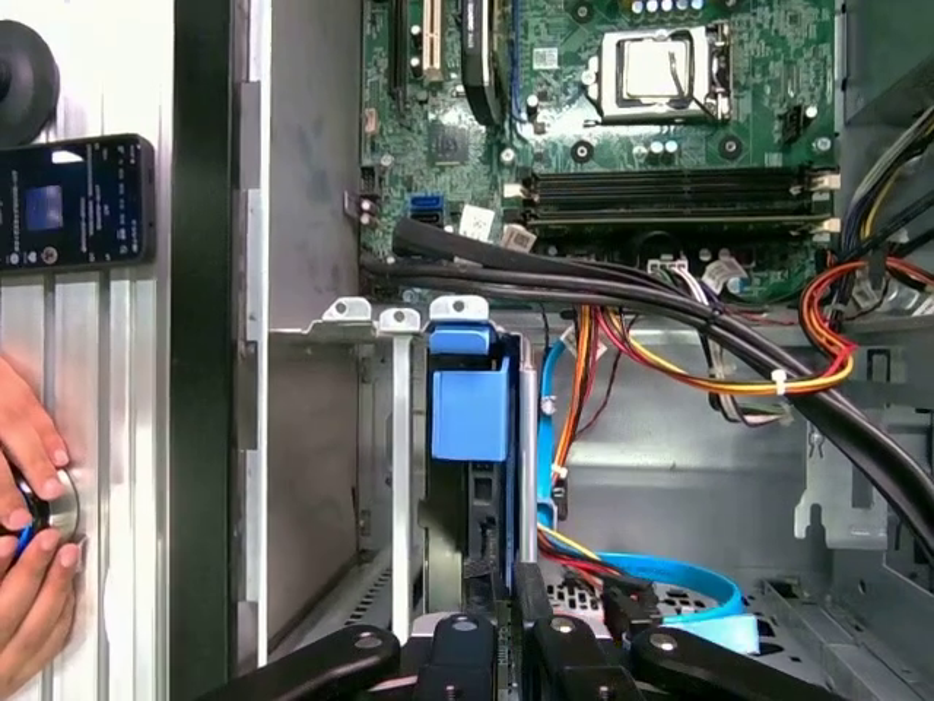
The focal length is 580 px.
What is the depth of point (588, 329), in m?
0.25
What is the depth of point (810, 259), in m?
0.29
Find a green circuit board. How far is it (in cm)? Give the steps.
Pixel: (423, 142)
Endpoints: (362, 127), (834, 127)
Apparent span = 834 - 362 = 472 px
Actual span ≈ 24.3 cm
Depth = focal length * actual span / apparent span = 580 * 24.3 / 472 = 29.9 cm
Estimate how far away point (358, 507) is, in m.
0.33
